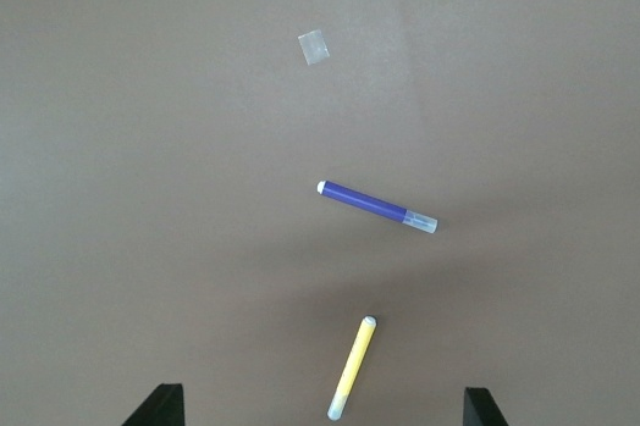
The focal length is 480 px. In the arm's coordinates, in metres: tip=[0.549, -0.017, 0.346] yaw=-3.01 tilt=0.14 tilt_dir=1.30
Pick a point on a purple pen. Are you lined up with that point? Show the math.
Purple pen: at (379, 204)
Going straight down, the gripper lands at: (364, 206)
Error right in the image ≈ 0.015 m
Error up in the image ≈ 0.002 m
Image right, in the arm's axes = (cos(yaw), sin(yaw)) = (cos(-3.01), sin(-3.01)) = (-0.991, -0.131)
Image up, in the arm's axes = (-sin(yaw), cos(yaw)) = (0.131, -0.991)
Move = error right × image right + error up × image up = 0.015 × (-0.991, -0.131) + 0.002 × (0.131, -0.991) = (-0.015, -0.004) m
Target = tip + move = (0.549, -0.017) + (-0.015, -0.004) = (0.534, -0.021) m
Distance to move = √((-0.015)² + (-0.004)²) = 0.016 m
Lined up (within 0.02 m)? 0.016 < 0.02, so yes
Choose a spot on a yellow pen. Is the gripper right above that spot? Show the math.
Yellow pen: at (352, 369)
Going straight down, the gripper lands at: (364, 206)
Error right in the image ≈ -0.016 m
Error up in the image ≈ -0.185 m
Image right, in the arm's axes = (cos(yaw), sin(yaw)) = (cos(-3.01), sin(-3.01)) = (-0.991, -0.131)
Image up, in the arm's axes = (-sin(yaw), cos(yaw)) = (0.131, -0.991)
Move = error right × image right + error up × image up = -0.016 × (-0.991, -0.131) + (-0.185) × (0.131, -0.991) = (-0.008, 0.185) m
Target = tip + move = (0.549, -0.017) + (-0.008, 0.185) = (0.541, 0.168) m
Distance to move = √((-0.008)² + 0.185²) = 0.185 m
Lined up (within 0.02 m)? 0.185 ≥ 0.02, so no
